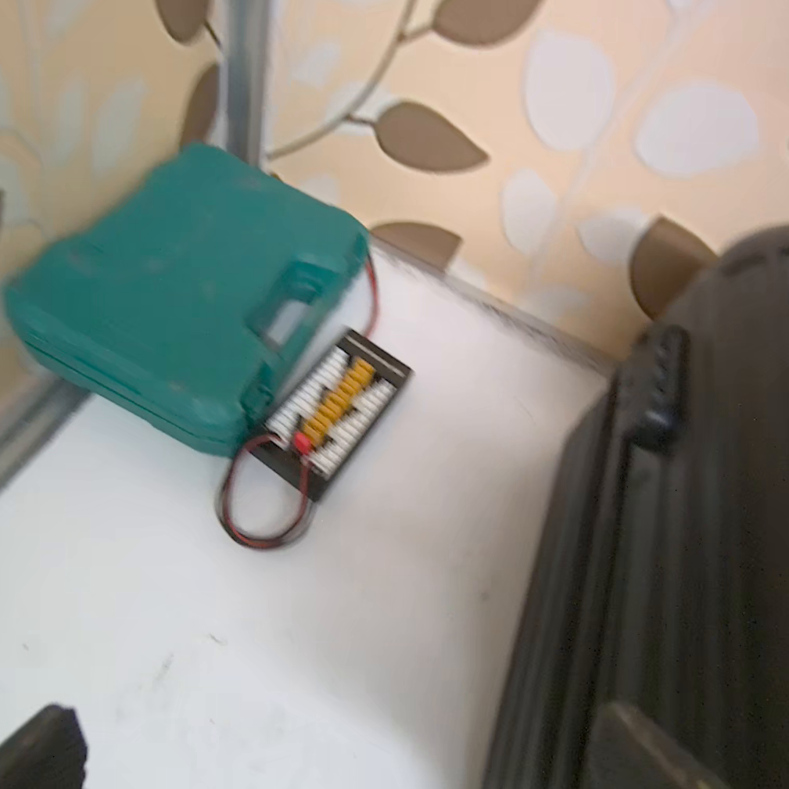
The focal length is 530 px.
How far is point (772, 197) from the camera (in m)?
0.40
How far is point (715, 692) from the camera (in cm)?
16.8
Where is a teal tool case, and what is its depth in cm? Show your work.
Position in the image: (145, 307)
Edges: (94, 223), (298, 357)
Apparent size = sqrt((298 - 94)^2 + (357 - 223)^2) = 244 px
True size: about 18.1 cm
Distance = focal length * true size / apparent size = 530 * 18.1 / 244 = 39.3 cm
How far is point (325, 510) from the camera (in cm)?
37.4
